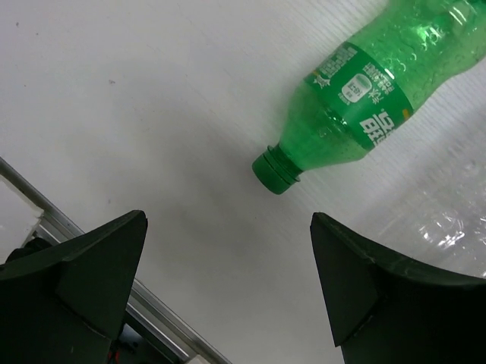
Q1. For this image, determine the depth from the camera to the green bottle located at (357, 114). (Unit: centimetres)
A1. I'd estimate 16.0 centimetres.

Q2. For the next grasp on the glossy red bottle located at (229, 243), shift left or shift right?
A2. I don't see any glossy red bottle in this image.

